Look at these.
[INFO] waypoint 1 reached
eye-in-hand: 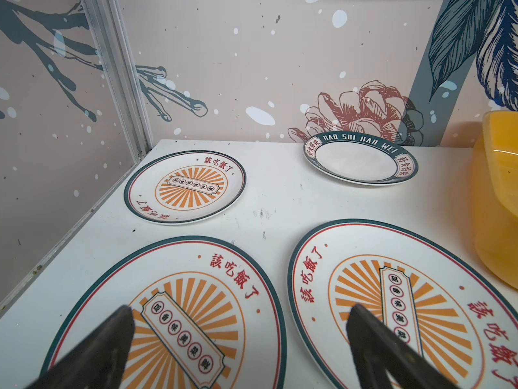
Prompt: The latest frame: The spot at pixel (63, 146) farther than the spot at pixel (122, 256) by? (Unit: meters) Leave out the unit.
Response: 0.067

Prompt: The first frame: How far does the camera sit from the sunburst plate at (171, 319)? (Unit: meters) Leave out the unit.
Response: 0.188

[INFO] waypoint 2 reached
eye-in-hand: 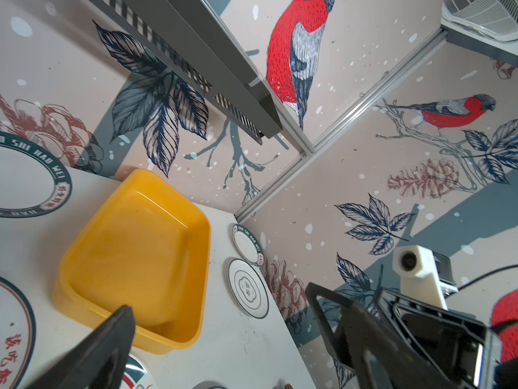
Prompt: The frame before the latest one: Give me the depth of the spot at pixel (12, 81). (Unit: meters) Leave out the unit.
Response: 0.235

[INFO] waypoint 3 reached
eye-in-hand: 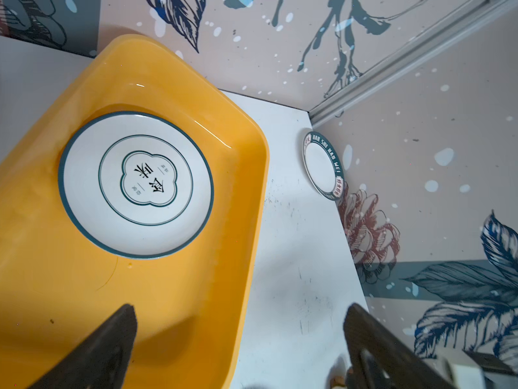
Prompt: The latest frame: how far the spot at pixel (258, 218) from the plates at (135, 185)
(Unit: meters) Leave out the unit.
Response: 0.163

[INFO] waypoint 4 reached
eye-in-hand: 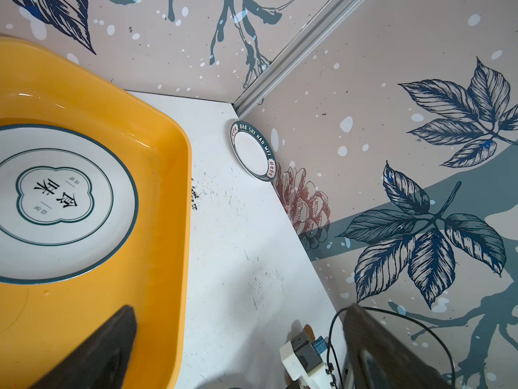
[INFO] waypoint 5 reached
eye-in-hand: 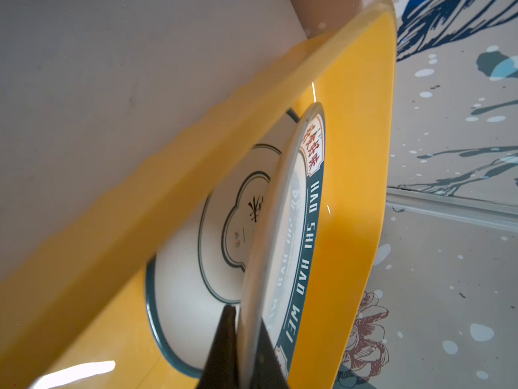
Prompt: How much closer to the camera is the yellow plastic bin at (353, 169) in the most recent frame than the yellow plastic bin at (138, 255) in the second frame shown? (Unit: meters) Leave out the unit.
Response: 0.189

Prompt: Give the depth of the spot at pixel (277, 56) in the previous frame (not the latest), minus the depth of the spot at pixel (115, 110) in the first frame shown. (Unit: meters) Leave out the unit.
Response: 0.173

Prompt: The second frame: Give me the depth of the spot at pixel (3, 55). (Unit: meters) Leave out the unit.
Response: 0.298

